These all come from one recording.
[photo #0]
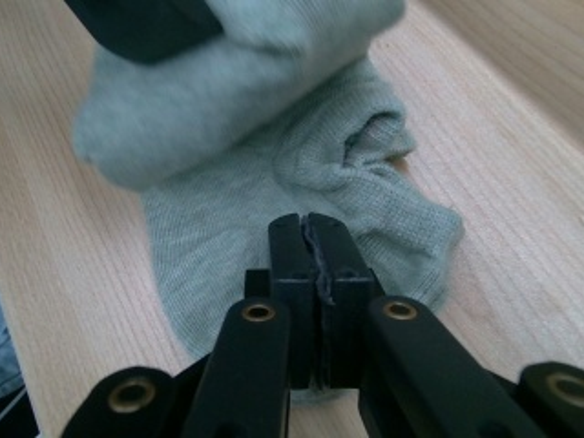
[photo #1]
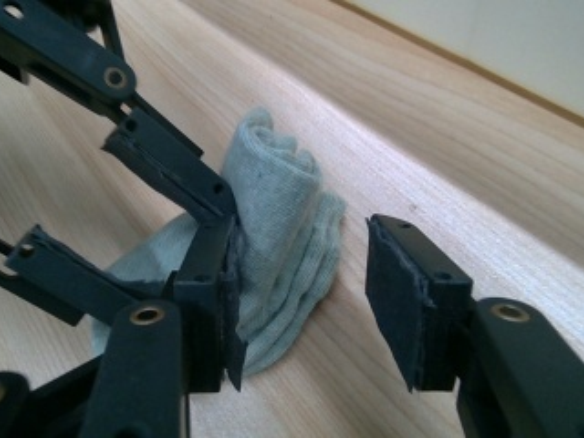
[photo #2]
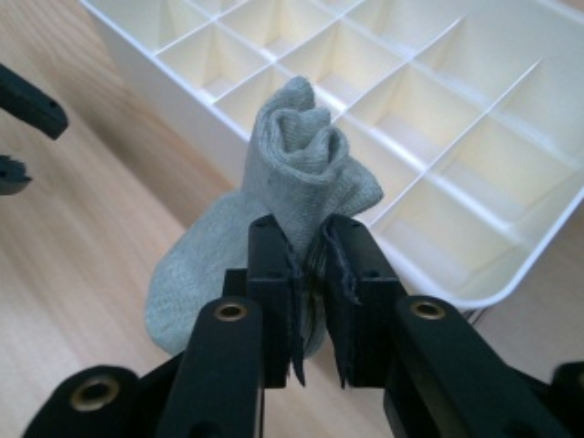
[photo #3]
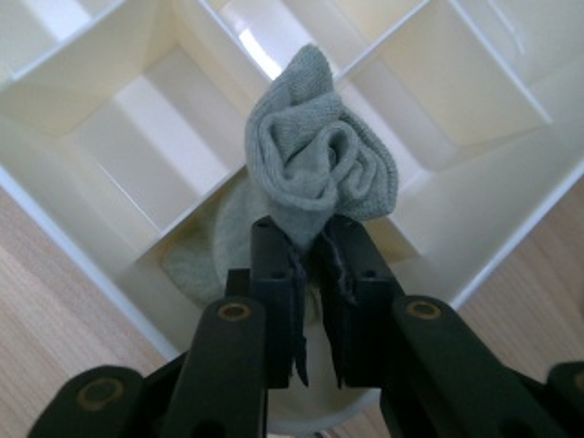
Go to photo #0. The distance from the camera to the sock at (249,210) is 105 mm.
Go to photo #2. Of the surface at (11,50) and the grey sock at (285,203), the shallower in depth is the grey sock at (285,203).
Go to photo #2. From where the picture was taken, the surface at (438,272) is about 238 mm away.
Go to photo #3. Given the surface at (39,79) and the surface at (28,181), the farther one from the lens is the surface at (39,79).
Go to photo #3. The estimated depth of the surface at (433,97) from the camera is 167 mm.
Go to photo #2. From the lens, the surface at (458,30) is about 280 mm away.
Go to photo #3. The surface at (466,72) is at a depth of 146 mm.
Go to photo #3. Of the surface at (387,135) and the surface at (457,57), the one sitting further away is the surface at (387,135).
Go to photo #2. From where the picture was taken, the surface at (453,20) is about 280 mm away.
